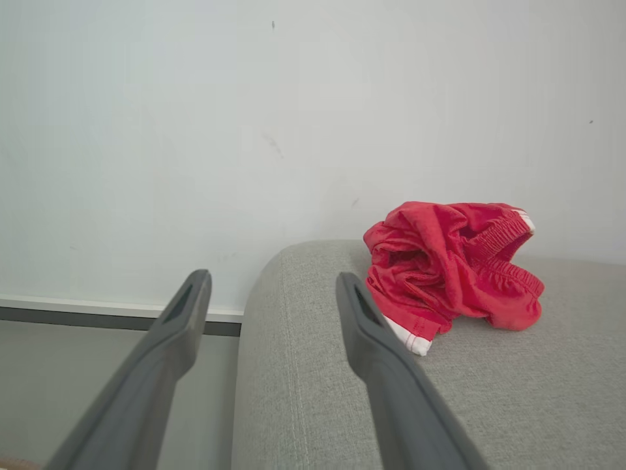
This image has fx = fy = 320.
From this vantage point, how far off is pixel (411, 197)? 0.608 m.
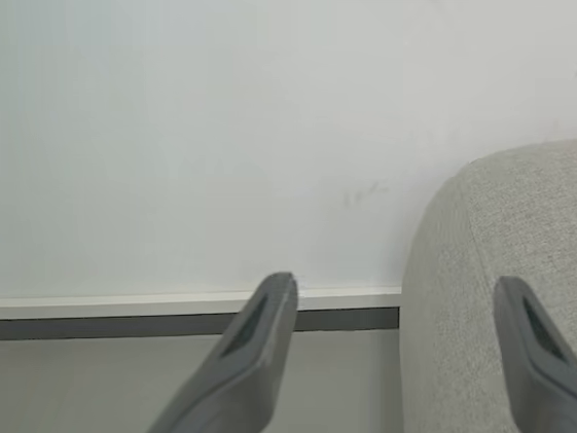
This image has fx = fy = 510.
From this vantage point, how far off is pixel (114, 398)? 0.653 m.
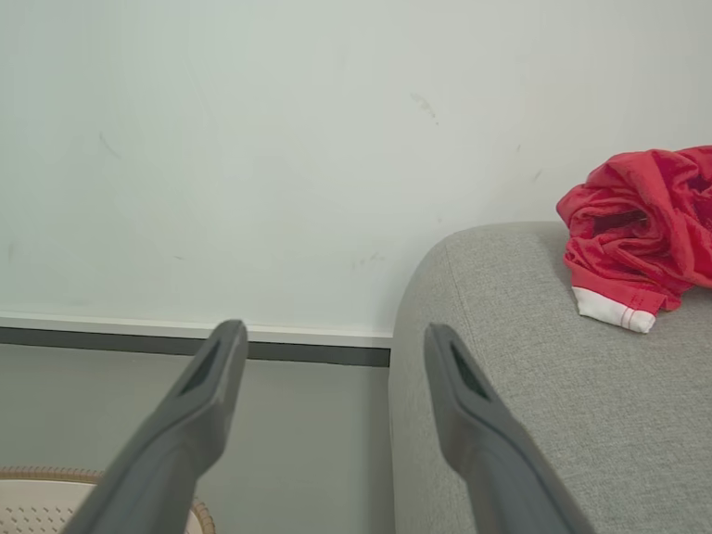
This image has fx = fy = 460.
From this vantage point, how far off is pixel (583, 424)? 0.258 m.
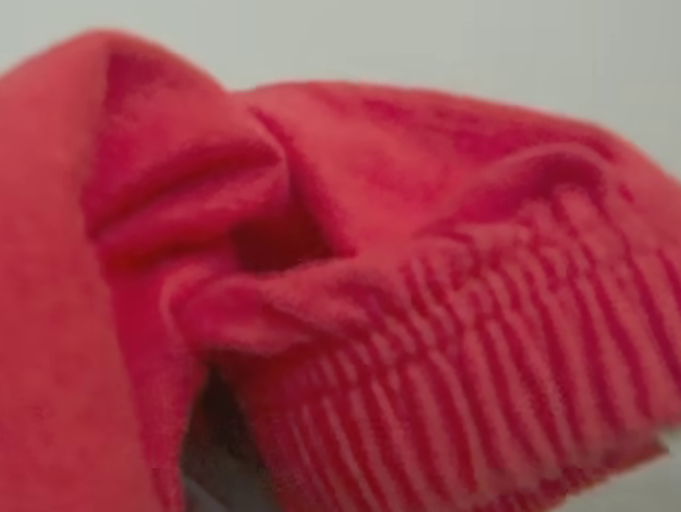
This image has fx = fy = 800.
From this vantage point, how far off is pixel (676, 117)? 0.735 m.
